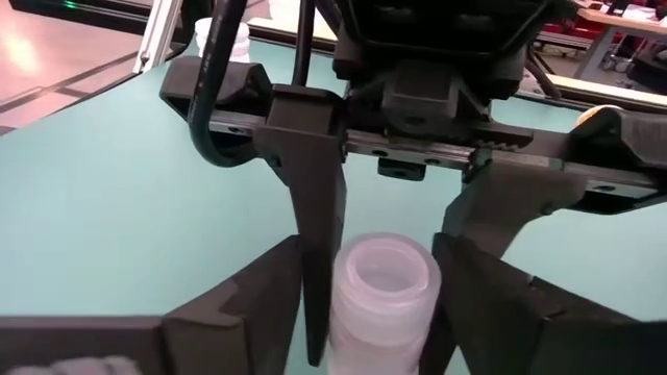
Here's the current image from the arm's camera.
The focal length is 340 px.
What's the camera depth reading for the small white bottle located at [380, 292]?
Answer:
~9.1 cm.
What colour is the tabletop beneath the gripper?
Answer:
The tabletop is a pale bluish green.
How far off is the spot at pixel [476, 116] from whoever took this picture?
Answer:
~10.9 cm.
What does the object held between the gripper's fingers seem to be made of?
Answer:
Translucent plastic
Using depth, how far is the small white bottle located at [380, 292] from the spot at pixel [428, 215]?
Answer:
~14.4 cm.
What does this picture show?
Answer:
A black robotic gripper holds a whitish, open-topped container over a pale green surface, with a workshop-like room behind.
